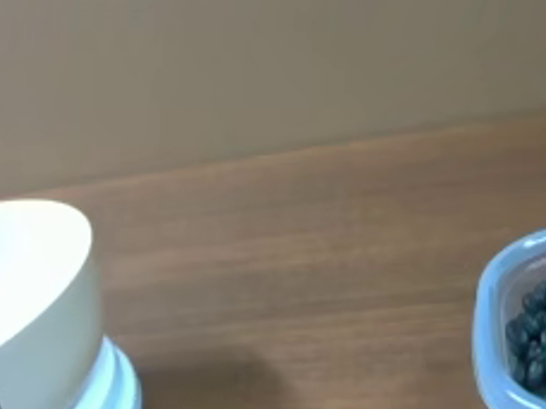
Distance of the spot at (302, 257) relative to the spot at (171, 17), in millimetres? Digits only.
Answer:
244
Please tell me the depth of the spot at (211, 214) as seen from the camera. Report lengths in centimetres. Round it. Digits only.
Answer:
59
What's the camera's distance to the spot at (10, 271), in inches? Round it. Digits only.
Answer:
17
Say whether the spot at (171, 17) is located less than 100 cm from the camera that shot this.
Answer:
yes
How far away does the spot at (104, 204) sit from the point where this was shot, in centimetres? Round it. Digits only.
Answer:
66
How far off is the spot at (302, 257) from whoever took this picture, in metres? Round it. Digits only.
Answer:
0.50
